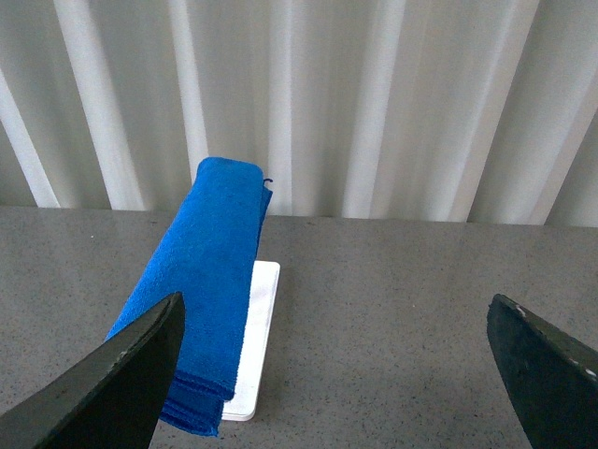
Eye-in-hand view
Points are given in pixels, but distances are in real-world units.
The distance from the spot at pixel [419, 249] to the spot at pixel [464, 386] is 267 millimetres.
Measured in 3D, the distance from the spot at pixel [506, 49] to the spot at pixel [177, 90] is 500 millimetres.
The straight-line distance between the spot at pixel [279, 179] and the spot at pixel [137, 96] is 268 millimetres.
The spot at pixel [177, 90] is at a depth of 600 millimetres.
